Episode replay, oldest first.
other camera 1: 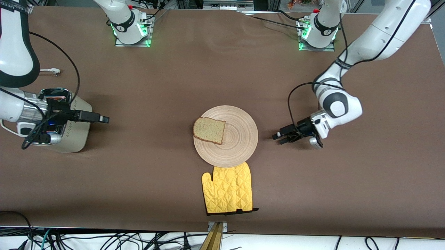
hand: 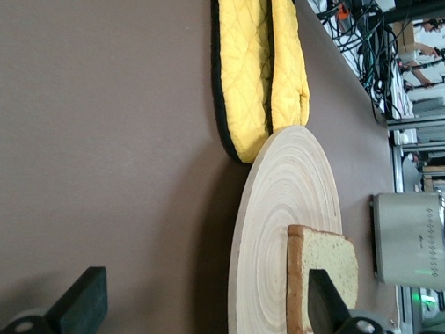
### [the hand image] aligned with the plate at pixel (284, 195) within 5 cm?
no

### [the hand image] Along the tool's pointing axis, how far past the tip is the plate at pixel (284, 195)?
~19.7 cm

